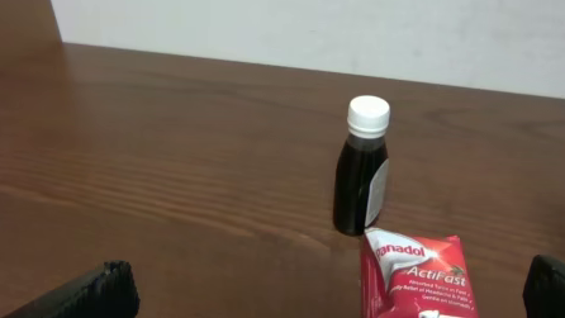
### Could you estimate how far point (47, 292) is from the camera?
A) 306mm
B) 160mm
A) 306mm

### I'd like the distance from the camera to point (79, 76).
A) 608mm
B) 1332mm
A) 608mm

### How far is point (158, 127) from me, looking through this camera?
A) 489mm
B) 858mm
A) 489mm

